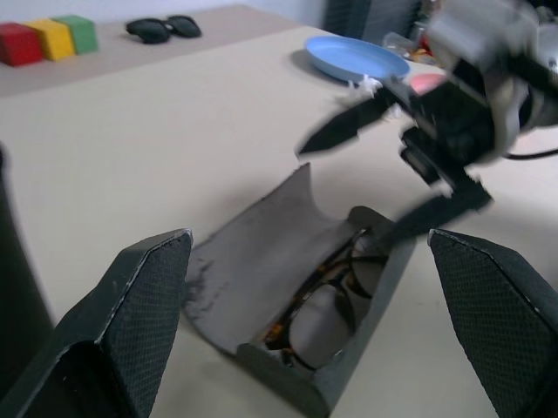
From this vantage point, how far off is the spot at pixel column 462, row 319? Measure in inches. roughly 3.4 inches
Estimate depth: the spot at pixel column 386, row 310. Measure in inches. roughly 9.2 inches
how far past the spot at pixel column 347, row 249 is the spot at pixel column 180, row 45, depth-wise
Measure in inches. roughly 12.6 inches
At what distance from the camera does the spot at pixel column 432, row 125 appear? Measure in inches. roughly 8.3 inches
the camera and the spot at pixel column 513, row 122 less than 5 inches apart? no
